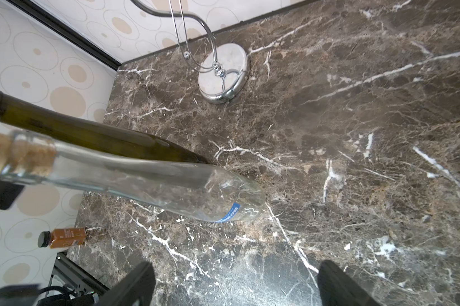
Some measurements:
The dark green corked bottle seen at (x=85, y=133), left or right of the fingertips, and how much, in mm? left 194
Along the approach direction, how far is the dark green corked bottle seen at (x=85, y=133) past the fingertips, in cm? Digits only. 16.5
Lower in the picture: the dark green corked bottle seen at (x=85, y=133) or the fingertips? the fingertips
